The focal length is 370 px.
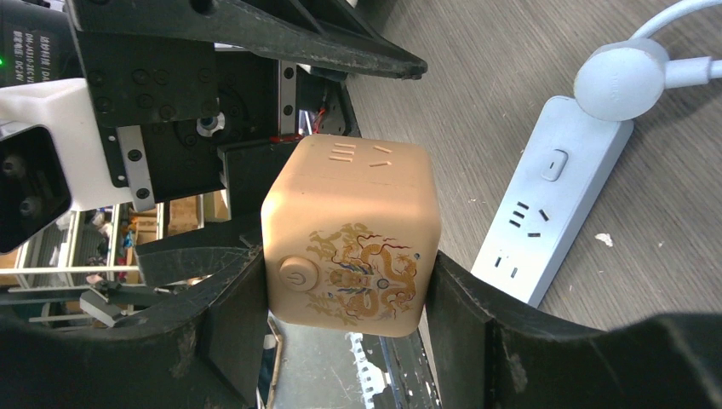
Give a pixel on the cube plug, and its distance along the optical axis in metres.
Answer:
(349, 239), 0.111 metres

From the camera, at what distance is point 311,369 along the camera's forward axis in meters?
0.555

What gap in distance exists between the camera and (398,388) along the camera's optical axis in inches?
14.72

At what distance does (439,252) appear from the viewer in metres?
0.130

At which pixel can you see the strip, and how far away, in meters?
(545, 213), 0.219 meters

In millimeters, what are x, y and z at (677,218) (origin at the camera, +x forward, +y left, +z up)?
(187, -165, -5)

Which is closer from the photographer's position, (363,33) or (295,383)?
(363,33)

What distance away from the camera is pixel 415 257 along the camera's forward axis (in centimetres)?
11.2

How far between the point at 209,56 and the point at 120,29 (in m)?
0.038

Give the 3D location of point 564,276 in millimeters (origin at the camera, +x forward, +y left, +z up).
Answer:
(237, -134, -44)

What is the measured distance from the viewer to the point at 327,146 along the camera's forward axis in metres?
0.139

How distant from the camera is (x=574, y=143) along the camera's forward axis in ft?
0.676

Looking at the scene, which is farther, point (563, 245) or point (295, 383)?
point (295, 383)

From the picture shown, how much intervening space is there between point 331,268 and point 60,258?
4.423 m

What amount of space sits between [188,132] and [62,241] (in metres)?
4.408

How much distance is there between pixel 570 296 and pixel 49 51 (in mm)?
322

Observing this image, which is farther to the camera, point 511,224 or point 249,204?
point 511,224

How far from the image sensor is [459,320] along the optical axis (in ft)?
0.303

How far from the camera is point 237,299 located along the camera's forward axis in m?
0.104
